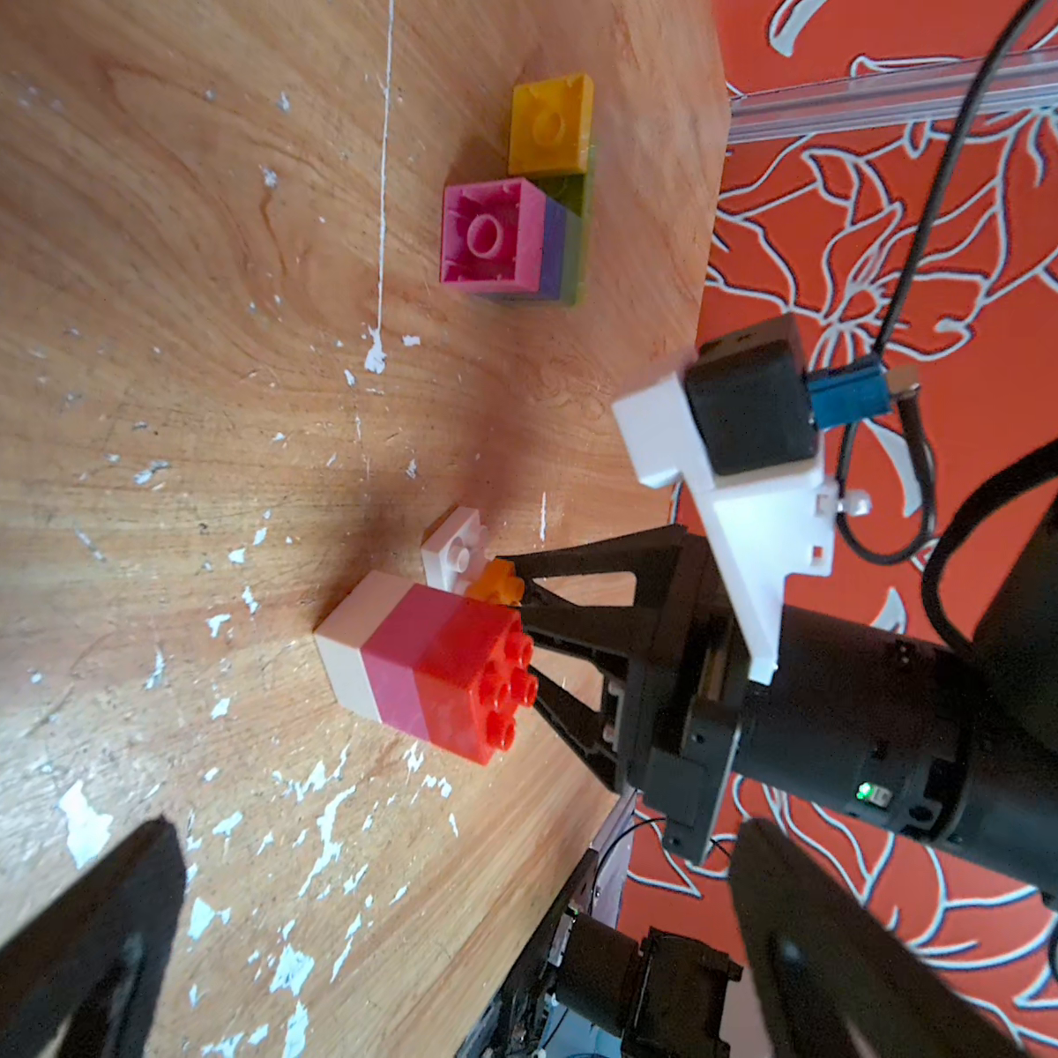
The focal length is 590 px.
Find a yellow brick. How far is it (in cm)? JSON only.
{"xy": [552, 104], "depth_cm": 23.7}
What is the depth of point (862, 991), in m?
0.064
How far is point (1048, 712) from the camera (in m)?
0.145
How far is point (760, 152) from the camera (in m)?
0.697
